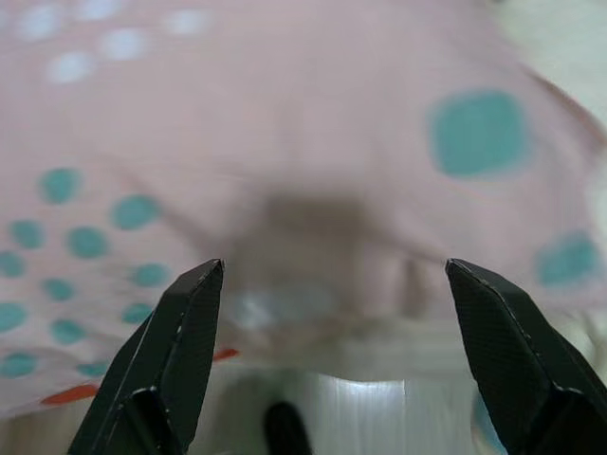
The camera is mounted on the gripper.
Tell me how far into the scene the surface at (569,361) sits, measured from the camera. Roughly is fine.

Approximately 7 centimetres

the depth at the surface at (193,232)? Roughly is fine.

Approximately 17 centimetres

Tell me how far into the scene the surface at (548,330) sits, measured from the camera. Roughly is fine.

Approximately 8 centimetres

